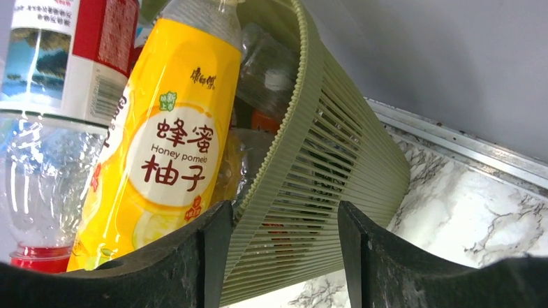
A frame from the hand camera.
L/R offset from the jaws to the olive-green plastic bin at (x=336, y=160) - right 0.037 m
fingers to the yellow bottle at (x=153, y=181) forward along the gripper's pointing direction - 0.021 m
the yellow bottle at (x=153, y=181) left-right relation to gripper - left
end effector to the olive-green plastic bin at (x=336, y=160) axial - 0.075 m
